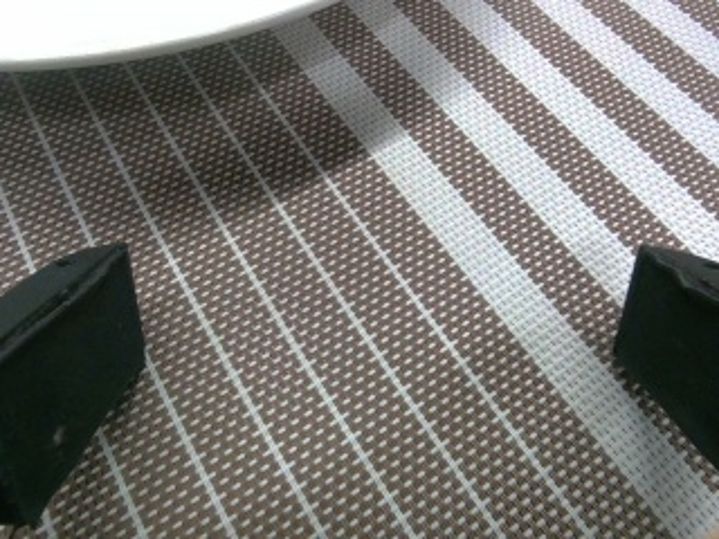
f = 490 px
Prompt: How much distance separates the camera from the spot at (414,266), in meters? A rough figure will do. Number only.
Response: 0.10

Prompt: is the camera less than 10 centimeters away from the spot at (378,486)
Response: Yes

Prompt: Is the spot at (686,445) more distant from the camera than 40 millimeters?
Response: Yes

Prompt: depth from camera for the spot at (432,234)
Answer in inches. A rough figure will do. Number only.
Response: 4

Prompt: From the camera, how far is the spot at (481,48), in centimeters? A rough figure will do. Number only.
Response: 13

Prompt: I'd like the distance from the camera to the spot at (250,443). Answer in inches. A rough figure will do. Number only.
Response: 3

